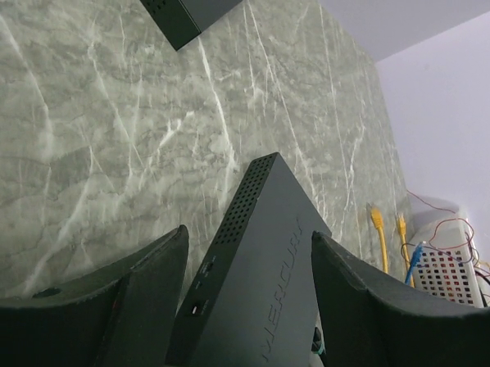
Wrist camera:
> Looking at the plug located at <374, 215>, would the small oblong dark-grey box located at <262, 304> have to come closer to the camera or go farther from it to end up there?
farther
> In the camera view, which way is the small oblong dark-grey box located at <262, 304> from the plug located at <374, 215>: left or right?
left
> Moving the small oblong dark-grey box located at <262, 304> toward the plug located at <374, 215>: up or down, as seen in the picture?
up
